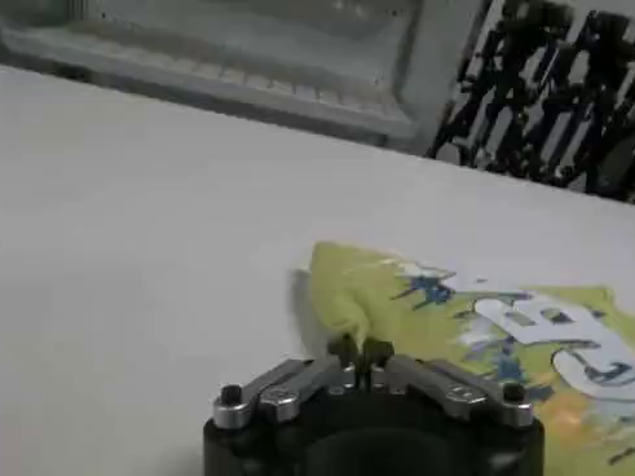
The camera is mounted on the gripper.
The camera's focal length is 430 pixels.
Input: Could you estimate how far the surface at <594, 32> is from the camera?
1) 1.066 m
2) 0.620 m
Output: 1
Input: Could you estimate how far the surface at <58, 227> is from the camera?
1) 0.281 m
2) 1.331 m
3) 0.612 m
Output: 1
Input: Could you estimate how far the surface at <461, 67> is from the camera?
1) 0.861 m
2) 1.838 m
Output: 1
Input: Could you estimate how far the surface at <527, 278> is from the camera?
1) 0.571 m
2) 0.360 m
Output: 2
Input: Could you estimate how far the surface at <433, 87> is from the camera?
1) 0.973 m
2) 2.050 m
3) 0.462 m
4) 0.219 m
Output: 1
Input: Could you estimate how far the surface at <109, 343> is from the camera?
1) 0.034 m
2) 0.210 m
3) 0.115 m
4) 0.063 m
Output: 2
